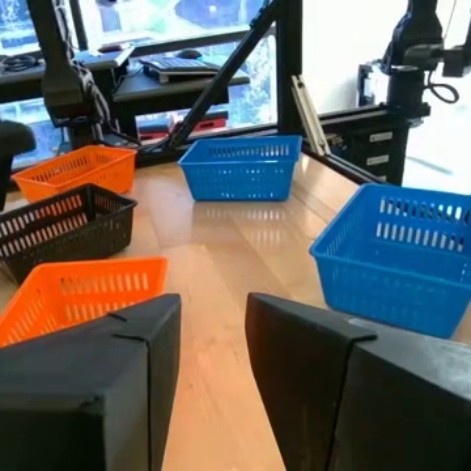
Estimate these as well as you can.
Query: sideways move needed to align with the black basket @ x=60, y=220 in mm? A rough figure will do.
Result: Left 153 millimeters
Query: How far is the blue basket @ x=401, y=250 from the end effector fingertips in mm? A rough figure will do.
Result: ~374 millimeters
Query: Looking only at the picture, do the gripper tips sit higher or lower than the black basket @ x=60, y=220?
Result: Lower
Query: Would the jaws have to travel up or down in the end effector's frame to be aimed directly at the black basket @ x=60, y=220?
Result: Down
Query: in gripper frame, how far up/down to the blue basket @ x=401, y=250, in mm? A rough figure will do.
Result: Down 97 millimeters
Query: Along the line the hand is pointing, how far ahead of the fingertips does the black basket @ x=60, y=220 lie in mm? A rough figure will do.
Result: ~400 millimeters
